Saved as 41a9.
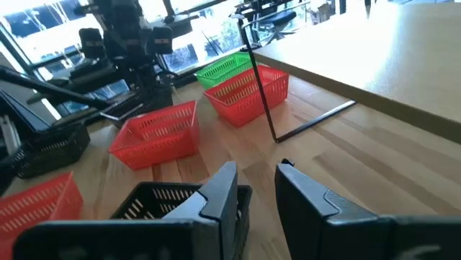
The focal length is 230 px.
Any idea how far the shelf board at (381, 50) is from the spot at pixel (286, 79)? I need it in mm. Around 268 mm.
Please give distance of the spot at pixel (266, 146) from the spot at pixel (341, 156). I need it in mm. Roughly 114 mm in a straight line.
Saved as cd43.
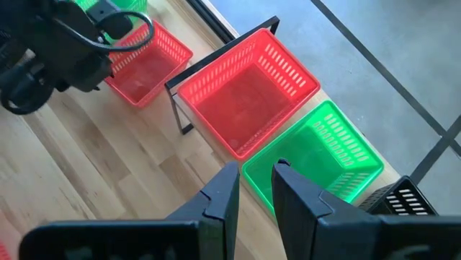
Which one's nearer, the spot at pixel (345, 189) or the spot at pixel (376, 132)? I'd say the spot at pixel (345, 189).
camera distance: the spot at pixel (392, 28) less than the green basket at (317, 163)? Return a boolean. false
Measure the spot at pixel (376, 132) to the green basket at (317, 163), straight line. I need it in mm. Just about 1569 mm.
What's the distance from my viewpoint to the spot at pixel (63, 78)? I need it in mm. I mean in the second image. It's roughly 264 mm from the lens.
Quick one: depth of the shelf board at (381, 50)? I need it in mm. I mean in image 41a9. About 206 mm from the camera.
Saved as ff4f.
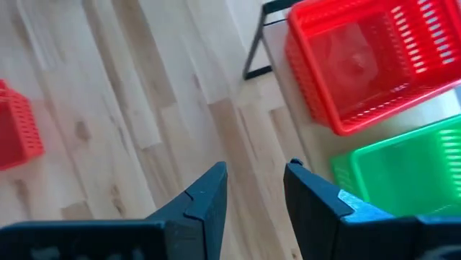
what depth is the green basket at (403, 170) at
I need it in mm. The camera is 262 mm from the green basket at (403, 170).
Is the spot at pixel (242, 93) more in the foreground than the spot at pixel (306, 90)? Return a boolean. false
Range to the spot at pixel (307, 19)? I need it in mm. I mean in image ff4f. I'd estimate 219 mm.
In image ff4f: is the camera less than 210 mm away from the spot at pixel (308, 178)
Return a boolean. true
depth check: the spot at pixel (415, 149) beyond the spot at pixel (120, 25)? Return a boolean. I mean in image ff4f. false
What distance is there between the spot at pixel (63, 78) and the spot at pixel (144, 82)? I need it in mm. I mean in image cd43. ~227 mm
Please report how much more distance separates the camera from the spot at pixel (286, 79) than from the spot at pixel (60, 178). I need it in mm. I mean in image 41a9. Estimated 103 mm.
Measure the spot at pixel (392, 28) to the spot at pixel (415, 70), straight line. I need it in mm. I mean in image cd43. 411 mm or so.
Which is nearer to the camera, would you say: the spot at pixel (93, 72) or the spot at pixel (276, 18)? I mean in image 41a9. Pretty sure it's the spot at pixel (93, 72).
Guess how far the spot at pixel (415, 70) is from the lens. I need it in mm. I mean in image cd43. Depth: 1875 mm.
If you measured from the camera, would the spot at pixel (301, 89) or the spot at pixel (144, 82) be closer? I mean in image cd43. The spot at pixel (301, 89) sits closer.
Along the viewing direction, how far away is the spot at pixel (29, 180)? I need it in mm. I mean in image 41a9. It's roughly 507 mm from the lens.
